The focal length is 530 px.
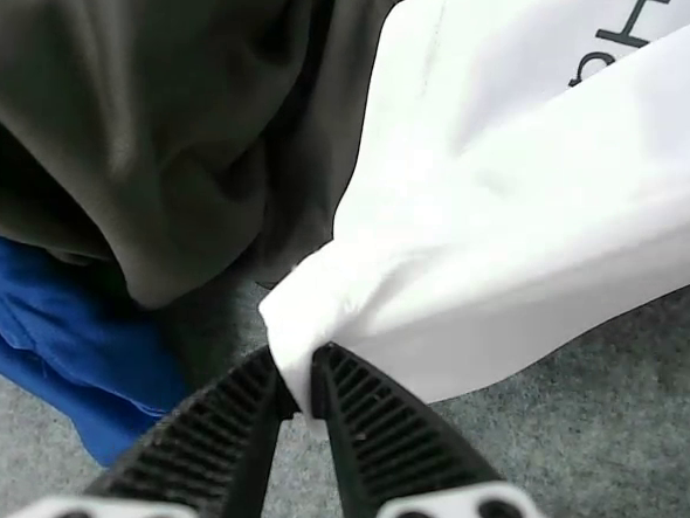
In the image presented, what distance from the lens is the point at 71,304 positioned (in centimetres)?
17.6

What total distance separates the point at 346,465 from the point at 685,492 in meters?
0.153

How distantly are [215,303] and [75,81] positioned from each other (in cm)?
10.4

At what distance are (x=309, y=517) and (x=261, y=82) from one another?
0.512 ft

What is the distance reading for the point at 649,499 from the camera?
0.184 metres

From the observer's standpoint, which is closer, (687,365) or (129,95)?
(129,95)

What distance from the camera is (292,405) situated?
0.119m

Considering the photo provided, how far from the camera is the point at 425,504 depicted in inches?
2.99

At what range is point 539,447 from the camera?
19.0 centimetres

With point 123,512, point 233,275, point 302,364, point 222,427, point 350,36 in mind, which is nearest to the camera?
point 123,512

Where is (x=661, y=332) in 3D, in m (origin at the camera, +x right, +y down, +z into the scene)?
(0.106, 0.025, 0.183)

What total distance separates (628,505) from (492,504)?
0.141 m

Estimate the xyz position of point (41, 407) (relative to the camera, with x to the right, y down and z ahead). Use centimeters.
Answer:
(-13.1, 6.4, 22.6)

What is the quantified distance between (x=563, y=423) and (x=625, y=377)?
26 mm

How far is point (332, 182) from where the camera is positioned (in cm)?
18.7

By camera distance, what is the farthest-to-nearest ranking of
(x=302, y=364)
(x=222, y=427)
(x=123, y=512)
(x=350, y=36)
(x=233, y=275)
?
1. (x=233, y=275)
2. (x=350, y=36)
3. (x=302, y=364)
4. (x=222, y=427)
5. (x=123, y=512)

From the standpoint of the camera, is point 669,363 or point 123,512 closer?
point 123,512

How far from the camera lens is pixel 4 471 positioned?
0.229 meters

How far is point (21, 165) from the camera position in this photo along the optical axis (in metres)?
0.142

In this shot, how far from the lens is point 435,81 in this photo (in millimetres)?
161

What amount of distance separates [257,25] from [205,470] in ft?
0.423

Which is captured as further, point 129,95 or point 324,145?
point 324,145

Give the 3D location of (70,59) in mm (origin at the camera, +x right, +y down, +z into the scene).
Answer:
(-66, -48, 126)
